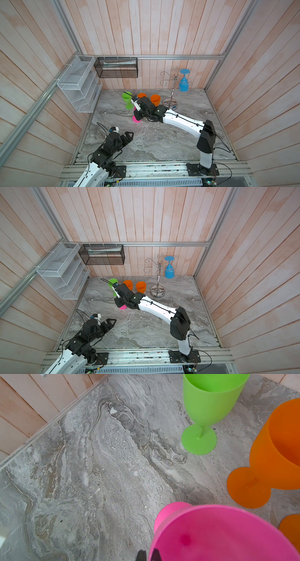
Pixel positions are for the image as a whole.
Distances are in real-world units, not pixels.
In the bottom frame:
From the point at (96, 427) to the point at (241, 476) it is 34 cm.
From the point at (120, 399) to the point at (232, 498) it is 35 cm.
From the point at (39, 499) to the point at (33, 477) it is 6 cm.
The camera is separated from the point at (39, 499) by 35 cm.
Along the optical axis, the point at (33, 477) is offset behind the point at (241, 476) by 6 cm.
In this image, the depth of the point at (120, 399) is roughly 44 cm.
